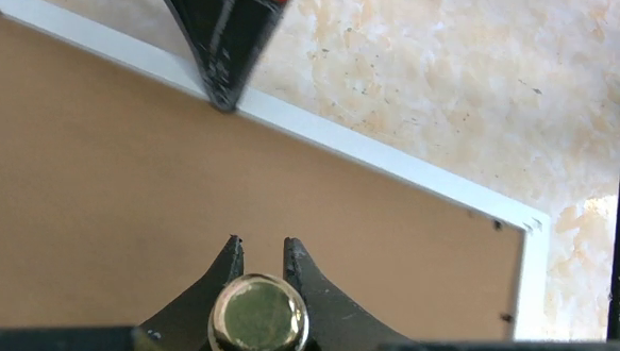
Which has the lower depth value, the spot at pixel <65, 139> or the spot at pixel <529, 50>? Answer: spot at pixel <65, 139>
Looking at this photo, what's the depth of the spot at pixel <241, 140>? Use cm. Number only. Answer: 29.1
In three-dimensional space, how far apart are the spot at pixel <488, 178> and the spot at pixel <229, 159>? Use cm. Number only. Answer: 19.1
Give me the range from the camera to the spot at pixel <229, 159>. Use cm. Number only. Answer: 28.4
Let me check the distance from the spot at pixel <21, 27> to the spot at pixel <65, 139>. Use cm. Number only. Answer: 8.1
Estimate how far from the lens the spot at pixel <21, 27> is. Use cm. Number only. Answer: 26.9
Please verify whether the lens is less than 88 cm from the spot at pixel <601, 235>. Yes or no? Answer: yes
